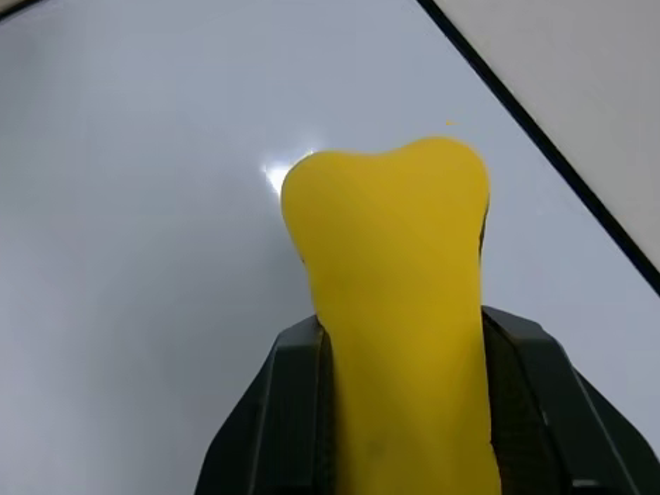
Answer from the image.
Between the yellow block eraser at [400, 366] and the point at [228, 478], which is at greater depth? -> the yellow block eraser at [400, 366]
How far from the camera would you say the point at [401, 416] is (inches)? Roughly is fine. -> about 3in
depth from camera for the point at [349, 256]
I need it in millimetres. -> about 91mm
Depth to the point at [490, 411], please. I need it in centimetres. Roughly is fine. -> about 8cm
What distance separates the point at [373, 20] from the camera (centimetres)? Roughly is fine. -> about 20cm
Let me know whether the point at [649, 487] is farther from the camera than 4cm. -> yes
